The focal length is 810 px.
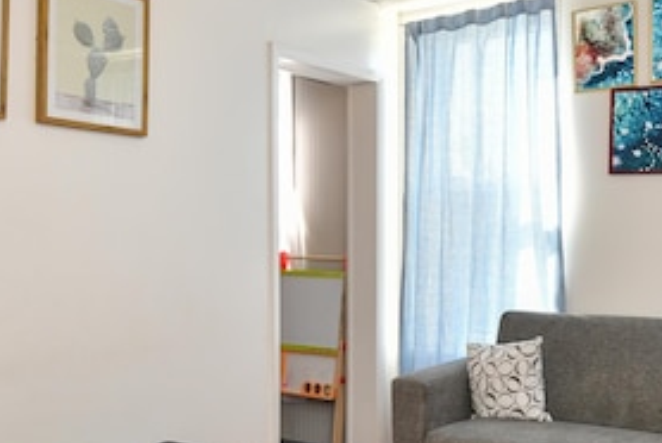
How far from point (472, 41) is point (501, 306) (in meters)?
1.39

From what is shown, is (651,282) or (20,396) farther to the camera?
(651,282)

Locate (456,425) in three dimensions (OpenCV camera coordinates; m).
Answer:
(0.56, 0.90, 3.49)

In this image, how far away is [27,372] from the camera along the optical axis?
2.93 m

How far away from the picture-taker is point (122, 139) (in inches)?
128

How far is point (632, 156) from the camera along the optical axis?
3721 mm

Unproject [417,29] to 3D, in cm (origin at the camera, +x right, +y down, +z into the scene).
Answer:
(49, -105, 446)

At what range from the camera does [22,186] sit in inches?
116

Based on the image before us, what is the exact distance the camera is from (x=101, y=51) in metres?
3.18

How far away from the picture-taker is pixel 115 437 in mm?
3178

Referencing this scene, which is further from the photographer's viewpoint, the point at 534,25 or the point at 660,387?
the point at 534,25

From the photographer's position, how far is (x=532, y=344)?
12.0ft

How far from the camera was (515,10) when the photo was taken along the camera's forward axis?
4.08 meters

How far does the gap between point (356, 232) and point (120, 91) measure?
174 centimetres

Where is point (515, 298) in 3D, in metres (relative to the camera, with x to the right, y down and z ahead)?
(0.96, 0.40, 4.06)

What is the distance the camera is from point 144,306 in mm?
3303

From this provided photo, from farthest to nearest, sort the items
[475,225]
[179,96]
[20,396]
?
[475,225], [179,96], [20,396]

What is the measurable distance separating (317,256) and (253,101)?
1639 mm

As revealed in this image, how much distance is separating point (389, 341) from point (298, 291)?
2.32 ft

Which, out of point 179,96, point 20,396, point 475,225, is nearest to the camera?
point 20,396

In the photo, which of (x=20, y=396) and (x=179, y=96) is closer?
(x=20, y=396)

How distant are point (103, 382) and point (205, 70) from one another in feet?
4.45

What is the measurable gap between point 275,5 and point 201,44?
51 centimetres
